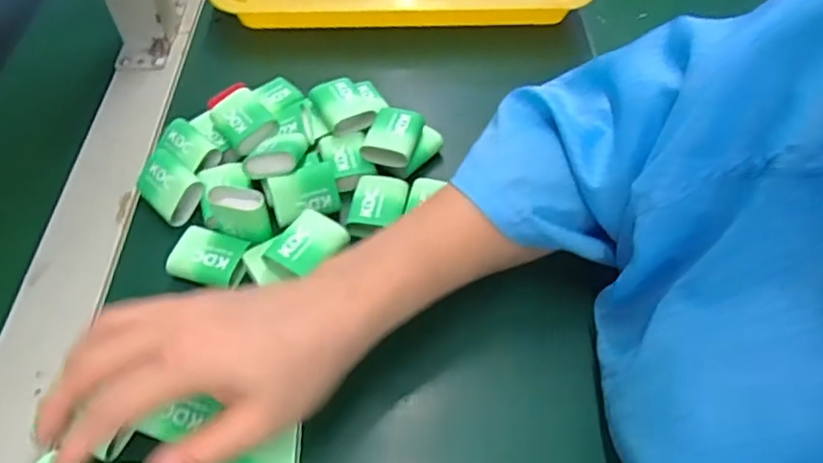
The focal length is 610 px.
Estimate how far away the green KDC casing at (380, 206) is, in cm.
40.5
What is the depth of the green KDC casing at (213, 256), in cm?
37.4
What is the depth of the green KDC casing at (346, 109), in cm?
44.3
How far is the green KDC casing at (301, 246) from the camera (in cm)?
35.9
